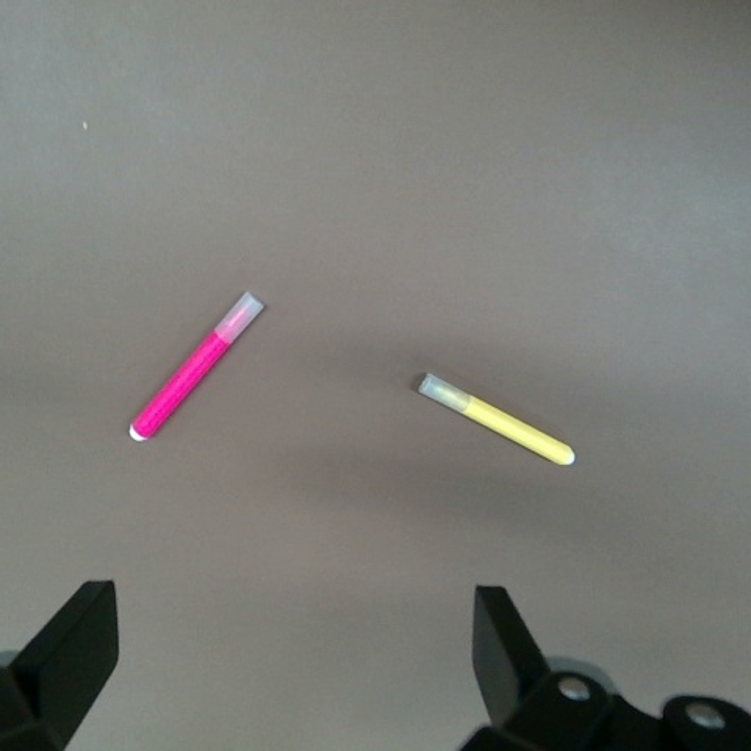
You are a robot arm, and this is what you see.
Q1. After a quarter turn to the right, which edge would the magenta pen near (241,313) be closer to, the bottom or top?
A. top
B. bottom
A1. A. top

Q2. Sweeping sideways from the photo's centre, which direction gets you to the edge without ever passing the magenta pen near (241,313), right or left?
A. right
B. left
A2. A. right

